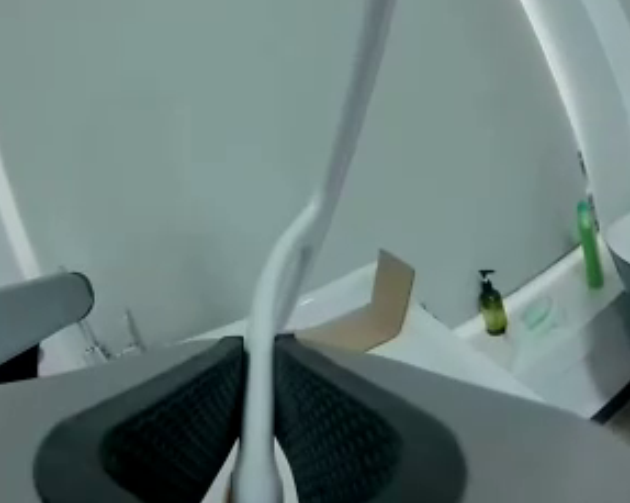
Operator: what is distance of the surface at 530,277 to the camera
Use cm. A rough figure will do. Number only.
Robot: 93
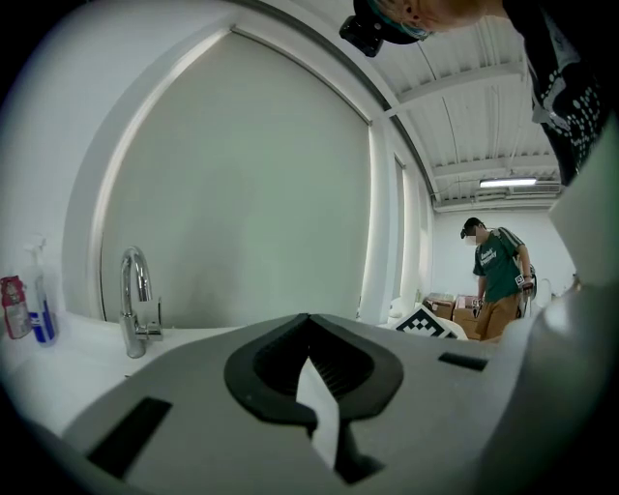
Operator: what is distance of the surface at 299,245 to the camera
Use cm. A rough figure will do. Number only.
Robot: 75
